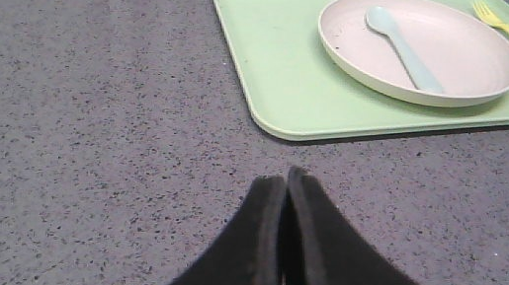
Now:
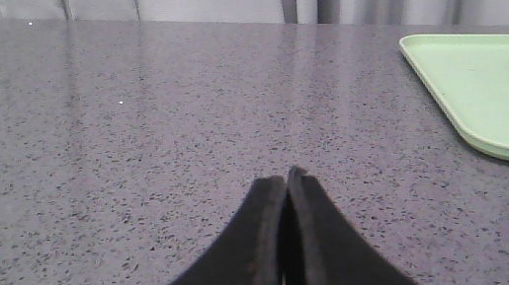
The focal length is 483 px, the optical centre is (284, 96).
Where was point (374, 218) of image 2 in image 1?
[167, 218]
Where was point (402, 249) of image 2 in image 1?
[188, 249]
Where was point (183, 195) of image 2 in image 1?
out of view
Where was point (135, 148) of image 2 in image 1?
out of view
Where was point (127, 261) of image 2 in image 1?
out of view
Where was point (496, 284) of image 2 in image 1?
hidden
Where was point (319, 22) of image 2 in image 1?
out of view
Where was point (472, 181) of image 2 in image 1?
[255, 166]
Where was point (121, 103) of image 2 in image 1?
out of view
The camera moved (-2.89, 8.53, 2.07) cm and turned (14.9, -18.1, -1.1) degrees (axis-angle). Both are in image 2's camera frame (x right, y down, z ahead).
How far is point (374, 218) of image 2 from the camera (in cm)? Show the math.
Match in image 1: (167, 218)
Lens distortion: small
With the camera's turn undone = (167, 218) rotated by (-14.9, 18.1, 1.1) degrees = (315, 359)
Parallax in y = 359 - 218 = 141 px
Pixels from centre = 359 - 96 = 263 px
Depth = (focal length · move down - pixels from centre · move ahead) / parallax = (483 · 8.53 - 263 · 2.07) / 141 = (4119.99 - 544.41) / 141 = 3575.58 / 141 = 25.4 cm
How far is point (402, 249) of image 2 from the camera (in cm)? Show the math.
Match in image 1: (188, 249)
Lens distortion: small
With the camera's turn undone = (188, 249) rotated by (-14.9, 18.1, 1.1) degrees = (336, 400)
Parallax in y = 400 - 249 = 151 px
Pixels from centre = 400 - 96 = 304 px
Depth = (focal length · move down - pixels from centre · move ahead) / parallax = (483 · 8.53 - 304 · 2.07) / 151 = (4119.99 - 629.28) / 151 = 3490.71 / 151 = 23.1 cm
